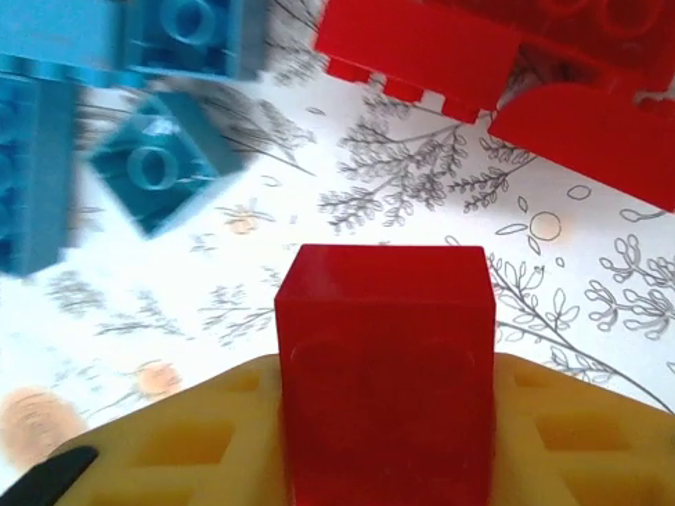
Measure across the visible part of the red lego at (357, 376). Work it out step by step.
Real size: about 3.0 cm
Edge pixels: (282, 376), (491, 376)
Size in pixels = 491 - 282 = 209 px
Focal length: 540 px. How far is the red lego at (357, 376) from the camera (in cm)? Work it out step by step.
Depth = focal length * real size / size in pixels = 540 * 3.0 / 209 = 7.8 cm
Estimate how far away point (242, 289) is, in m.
0.182
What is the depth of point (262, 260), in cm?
17.9
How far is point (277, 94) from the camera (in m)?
0.169
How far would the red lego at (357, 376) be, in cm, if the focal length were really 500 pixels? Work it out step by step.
Depth = focal length * real size / size in pixels = 500 * 3.0 / 209 = 7.2 cm
